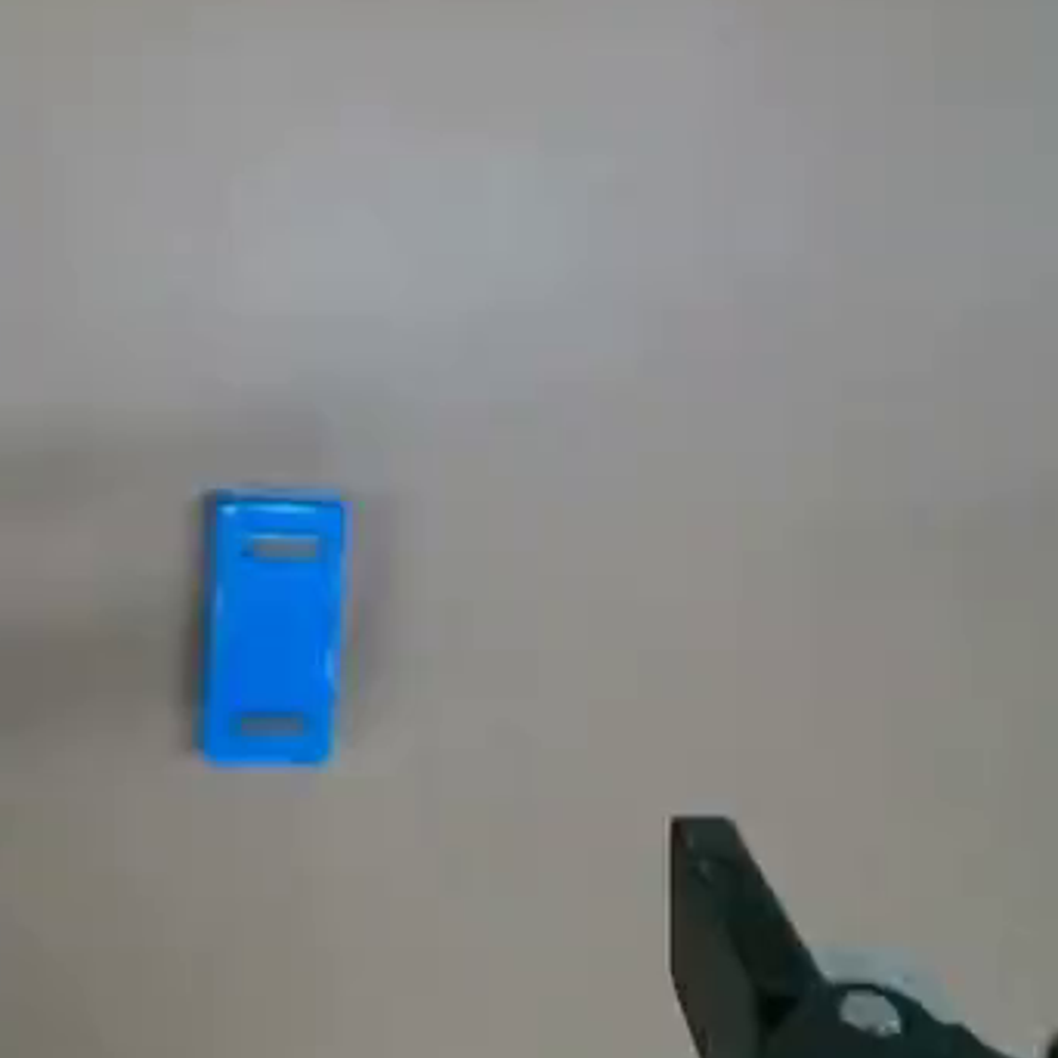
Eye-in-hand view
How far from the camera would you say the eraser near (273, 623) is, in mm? roughly 474 mm
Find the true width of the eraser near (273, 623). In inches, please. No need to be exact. roughly 2 in
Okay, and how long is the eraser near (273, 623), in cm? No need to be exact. roughly 11 cm
